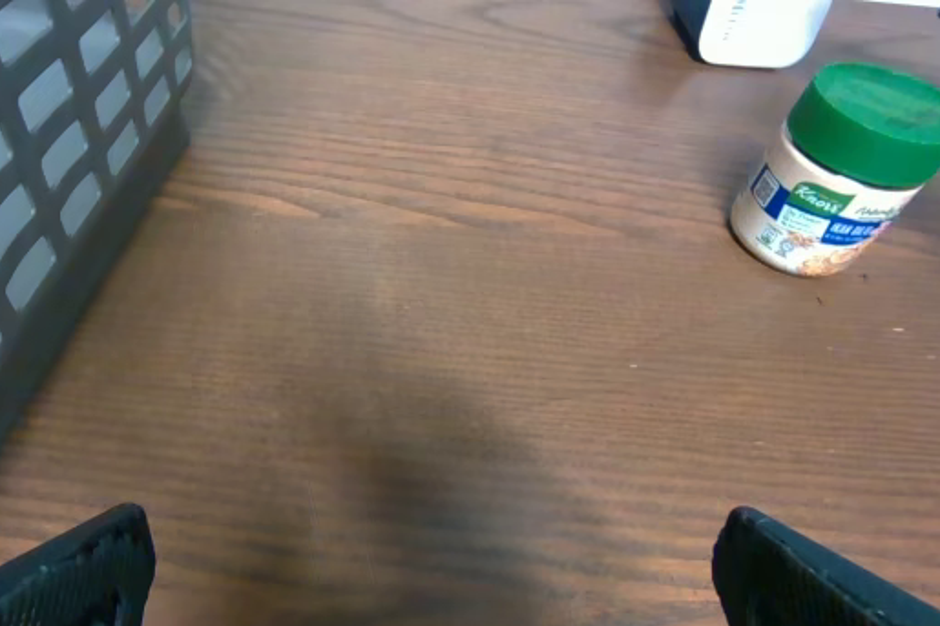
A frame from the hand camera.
**Up or down in my own frame, to aim at the green-lidded jar?**
up

**What lateral offset do the fingertips have to make up to be aligned with the green-lidded jar?**
right by 183 mm

**From the fingertips, how far forward (along the gripper axis) is the green-lidded jar?**
182 mm

